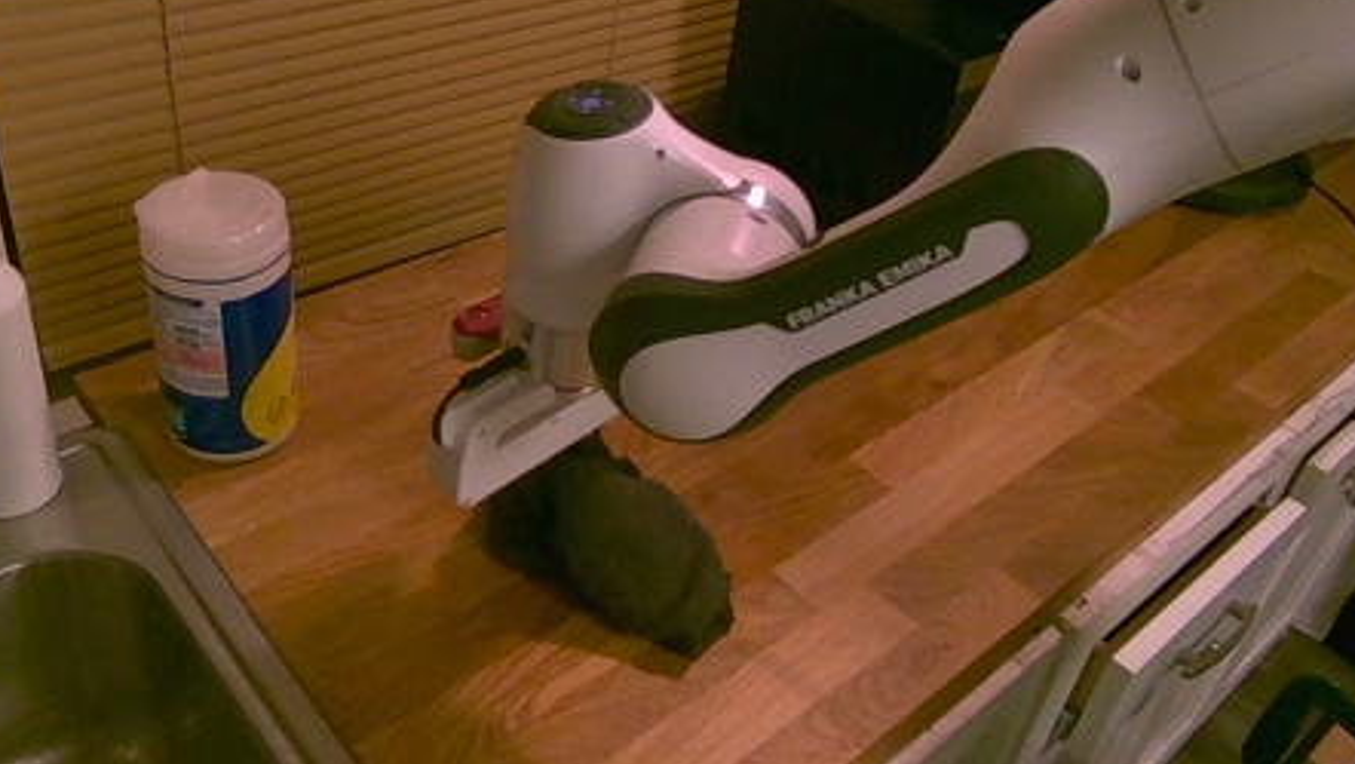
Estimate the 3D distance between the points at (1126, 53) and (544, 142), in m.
0.288
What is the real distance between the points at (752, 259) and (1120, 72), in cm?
19.2
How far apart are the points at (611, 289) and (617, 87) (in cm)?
11.6
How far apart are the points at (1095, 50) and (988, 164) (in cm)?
6.6
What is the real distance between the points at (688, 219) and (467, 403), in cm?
18.1
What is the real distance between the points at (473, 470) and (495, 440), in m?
0.023
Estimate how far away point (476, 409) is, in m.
0.734
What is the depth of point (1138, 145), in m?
0.526
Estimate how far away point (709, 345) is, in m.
0.590
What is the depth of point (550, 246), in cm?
68.6
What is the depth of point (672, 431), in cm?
62.1
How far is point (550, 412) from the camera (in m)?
0.780
